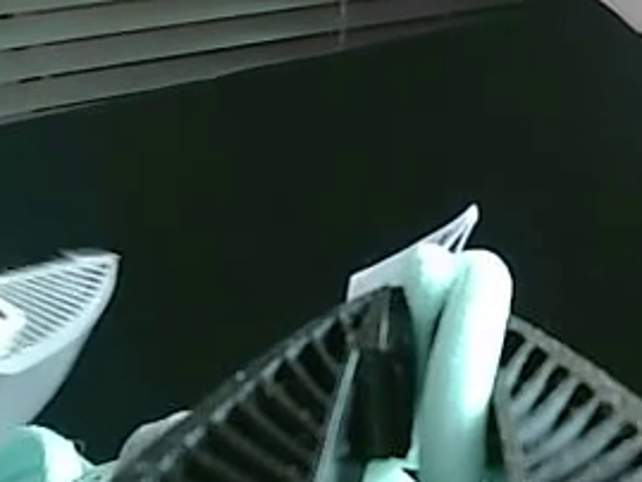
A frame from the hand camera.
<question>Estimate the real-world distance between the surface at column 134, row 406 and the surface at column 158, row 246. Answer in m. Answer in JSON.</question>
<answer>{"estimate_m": 0.100}</answer>
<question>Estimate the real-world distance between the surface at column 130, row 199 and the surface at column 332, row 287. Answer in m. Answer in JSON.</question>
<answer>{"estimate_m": 0.127}</answer>
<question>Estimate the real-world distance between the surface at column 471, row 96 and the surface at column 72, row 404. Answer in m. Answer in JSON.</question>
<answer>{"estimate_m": 0.308}</answer>
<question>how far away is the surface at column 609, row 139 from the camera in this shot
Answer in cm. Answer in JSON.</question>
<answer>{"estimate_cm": 64.1}</answer>
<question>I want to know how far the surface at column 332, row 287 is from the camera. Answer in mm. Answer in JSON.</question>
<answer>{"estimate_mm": 557}</answer>
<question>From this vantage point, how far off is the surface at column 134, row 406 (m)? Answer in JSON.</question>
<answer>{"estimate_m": 0.508}</answer>
